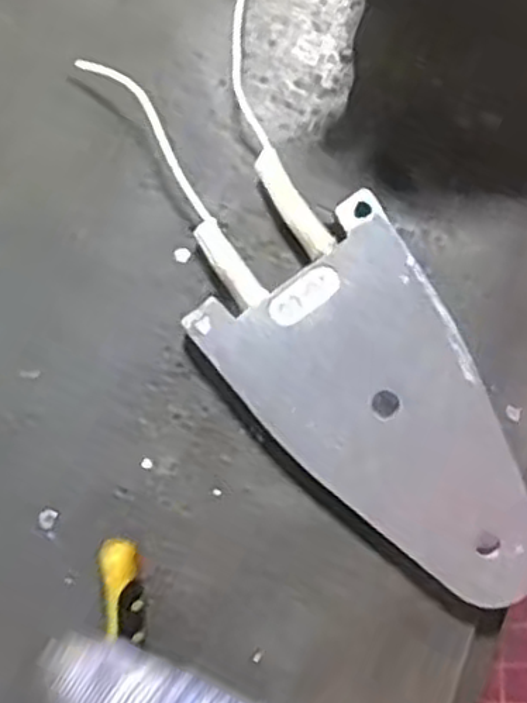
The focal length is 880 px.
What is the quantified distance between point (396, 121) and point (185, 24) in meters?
0.08

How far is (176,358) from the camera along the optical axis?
0.29 m

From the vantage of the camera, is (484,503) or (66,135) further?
(66,135)

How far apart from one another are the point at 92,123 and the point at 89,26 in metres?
0.04

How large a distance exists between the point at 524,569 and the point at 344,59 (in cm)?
17.8

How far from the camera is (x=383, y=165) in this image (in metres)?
0.29

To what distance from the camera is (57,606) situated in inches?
11.16

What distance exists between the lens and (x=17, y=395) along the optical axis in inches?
11.67

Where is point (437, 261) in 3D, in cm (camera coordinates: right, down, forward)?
(5.8, -3.0, 29.1)

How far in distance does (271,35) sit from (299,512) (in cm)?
16.2

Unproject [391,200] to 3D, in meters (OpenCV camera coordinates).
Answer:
(0.043, -0.051, 0.292)

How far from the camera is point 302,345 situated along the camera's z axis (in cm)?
27.9

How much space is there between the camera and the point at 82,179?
302mm

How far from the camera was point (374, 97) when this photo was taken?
0.979 feet

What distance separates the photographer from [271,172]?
287 mm

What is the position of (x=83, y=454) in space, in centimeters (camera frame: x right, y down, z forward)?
(-5.7, 3.1, 29.4)

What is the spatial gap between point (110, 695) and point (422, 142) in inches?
7.52

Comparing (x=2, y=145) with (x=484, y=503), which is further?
(x=2, y=145)

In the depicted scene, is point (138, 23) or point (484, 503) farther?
point (138, 23)

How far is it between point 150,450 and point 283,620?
0.07 meters

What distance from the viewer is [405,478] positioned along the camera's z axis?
10.83 inches
